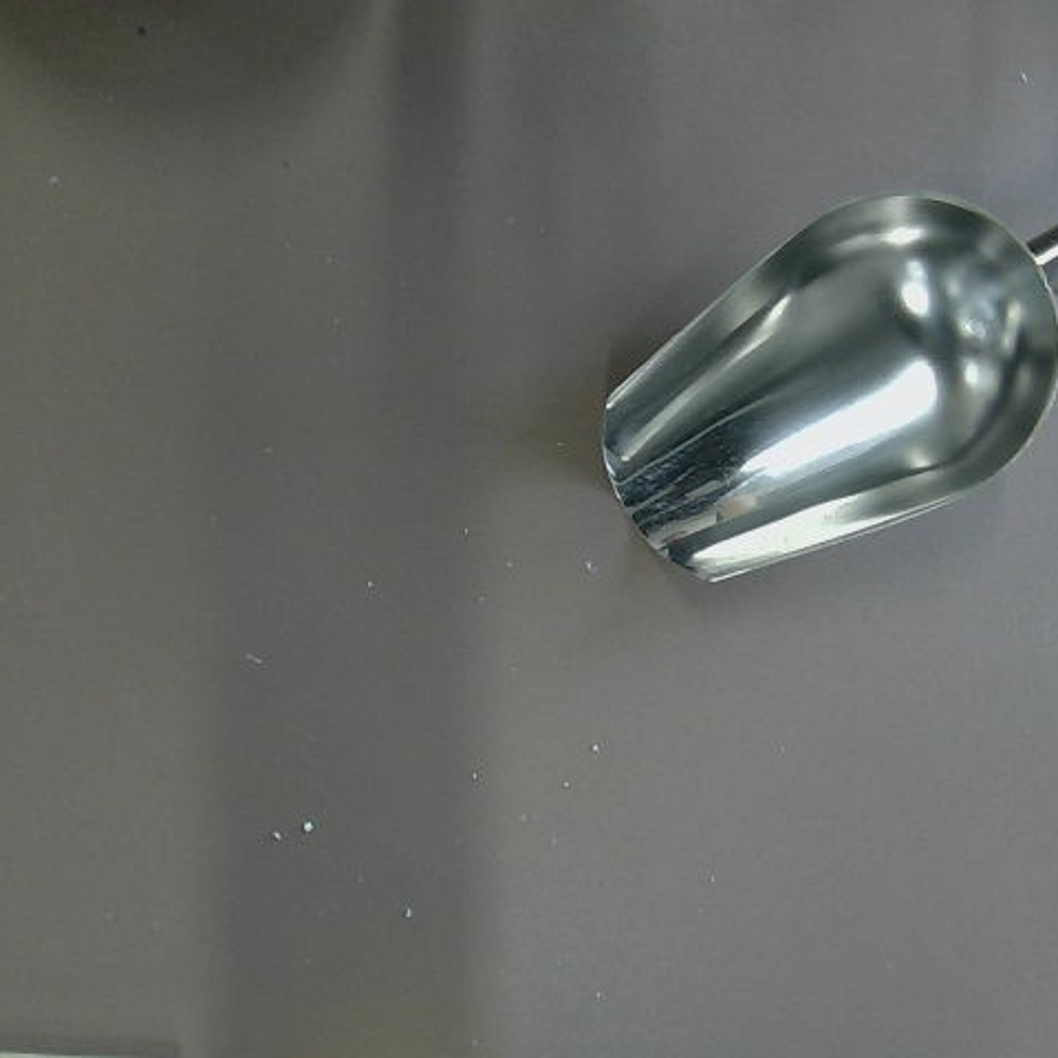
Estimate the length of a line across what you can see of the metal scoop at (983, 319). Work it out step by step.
True size ≈ 8.0 cm
Opposite edges: (902, 197), (1044, 410)
Size in the image = √((1044 - 902)² + (410 - 197)²) = 256 px
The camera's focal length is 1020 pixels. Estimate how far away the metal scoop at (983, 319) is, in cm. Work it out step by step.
Depth = focal length × true size / size in the image = 1020 × 8.0 / 256 = 31.9 cm
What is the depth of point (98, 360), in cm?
34.4
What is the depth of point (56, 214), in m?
0.342
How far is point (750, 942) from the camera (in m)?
0.357
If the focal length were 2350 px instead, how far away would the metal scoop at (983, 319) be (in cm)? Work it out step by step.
Depth = focal length × true size / size in the image = 2350 × 8.0 / 256 = 73.4 cm
